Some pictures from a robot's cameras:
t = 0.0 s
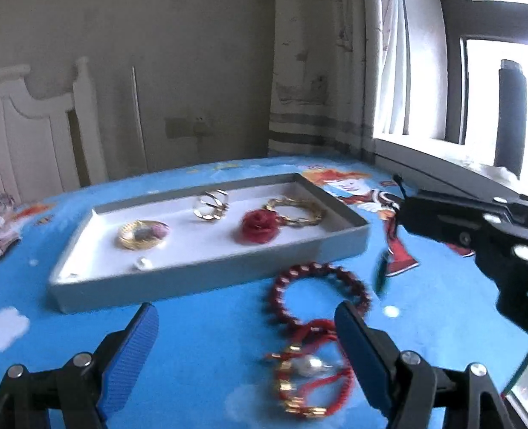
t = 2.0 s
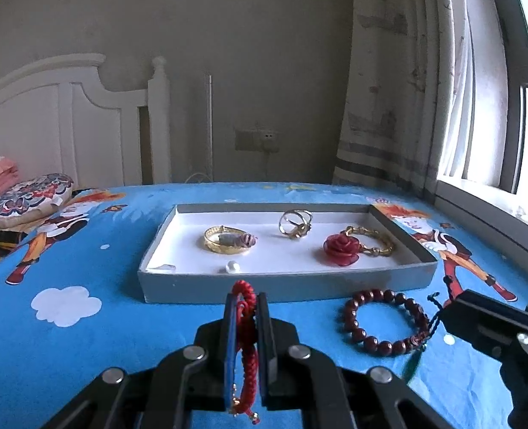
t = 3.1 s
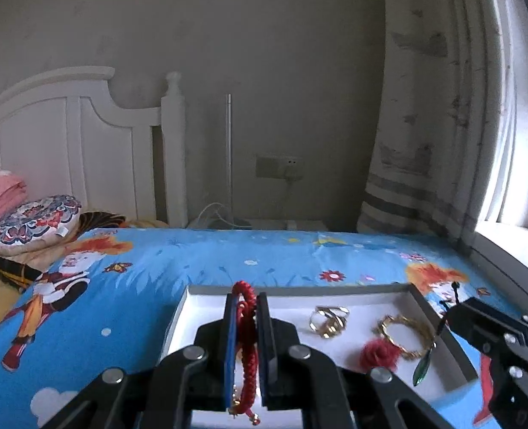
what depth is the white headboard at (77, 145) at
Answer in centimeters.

About 85.7 cm.

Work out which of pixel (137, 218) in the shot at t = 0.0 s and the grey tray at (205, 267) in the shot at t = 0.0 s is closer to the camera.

The grey tray at (205, 267) in the shot at t = 0.0 s.

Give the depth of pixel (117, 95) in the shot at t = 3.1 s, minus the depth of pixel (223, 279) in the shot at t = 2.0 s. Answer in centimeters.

63.2 cm.

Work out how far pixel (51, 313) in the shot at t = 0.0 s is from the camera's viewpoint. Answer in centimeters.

About 16.6 cm.

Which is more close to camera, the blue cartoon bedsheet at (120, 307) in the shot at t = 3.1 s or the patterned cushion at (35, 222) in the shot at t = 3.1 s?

The blue cartoon bedsheet.

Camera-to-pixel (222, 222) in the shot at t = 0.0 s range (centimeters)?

About 30.9 cm.

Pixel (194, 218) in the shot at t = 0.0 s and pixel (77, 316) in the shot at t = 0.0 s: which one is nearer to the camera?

Pixel (77, 316) in the shot at t = 0.0 s.

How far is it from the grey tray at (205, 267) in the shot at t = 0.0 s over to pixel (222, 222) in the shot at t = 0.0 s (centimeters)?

About 11.9 cm.

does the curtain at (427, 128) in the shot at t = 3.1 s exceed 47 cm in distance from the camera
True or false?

True.

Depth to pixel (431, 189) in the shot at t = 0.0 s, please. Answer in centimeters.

About 41.9 cm.

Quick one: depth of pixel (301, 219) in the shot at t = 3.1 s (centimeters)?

About 103.8 cm.

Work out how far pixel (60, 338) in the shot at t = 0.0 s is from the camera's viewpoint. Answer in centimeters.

About 14.4 cm.

